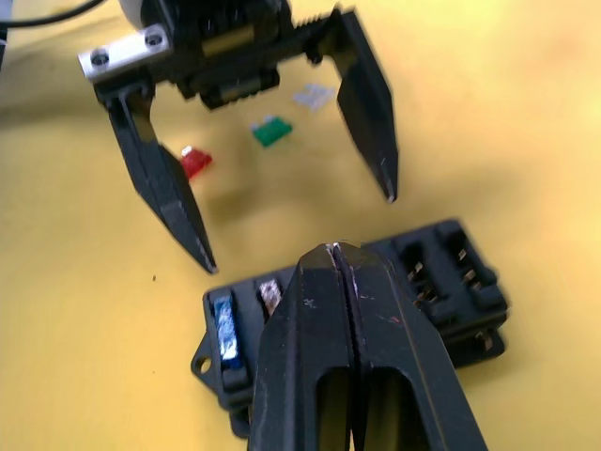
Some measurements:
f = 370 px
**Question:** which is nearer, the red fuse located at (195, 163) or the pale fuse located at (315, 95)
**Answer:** the red fuse

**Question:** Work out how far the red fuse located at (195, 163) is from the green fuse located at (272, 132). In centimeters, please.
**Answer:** Close to 4.3cm.

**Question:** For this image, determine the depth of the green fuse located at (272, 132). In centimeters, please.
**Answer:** Depth: 19.1cm.

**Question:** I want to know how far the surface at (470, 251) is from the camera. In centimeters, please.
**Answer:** Its depth is about 12.6cm.

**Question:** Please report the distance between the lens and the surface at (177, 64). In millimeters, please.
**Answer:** Approximately 136mm.

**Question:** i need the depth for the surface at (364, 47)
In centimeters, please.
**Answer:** Depth: 14.4cm.

